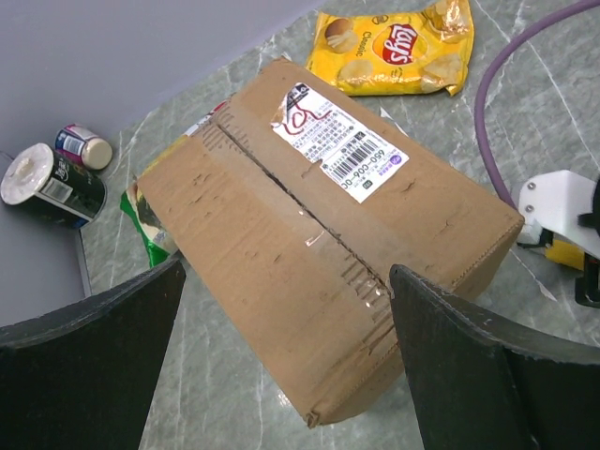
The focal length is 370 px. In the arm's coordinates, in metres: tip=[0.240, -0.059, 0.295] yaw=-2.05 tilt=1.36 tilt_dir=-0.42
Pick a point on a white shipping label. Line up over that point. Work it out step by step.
White shipping label: at (357, 158)
Going straight down, the gripper lands at: (332, 320)
Error right in the image ≈ 0.024 m
Error up in the image ≈ 0.119 m
Image right, in the arm's axes = (cos(yaw), sin(yaw)) = (cos(-2.05), sin(-2.05)) = (-0.461, -0.887)
Image up, in the arm's axes = (-sin(yaw), cos(yaw)) = (0.887, -0.461)
Move = error right · image right + error up · image up = 0.024 · (-0.461, -0.887) + 0.119 · (0.887, -0.461) = (0.094, -0.076) m
New position = tip + move = (0.240, -0.059) + (0.094, -0.076) = (0.334, -0.135) m
Length of the move = √(0.094² + (-0.076)²) = 0.121 m
Lined up before moving (within 0.02 m)? 0.121 ≥ 0.02, so no
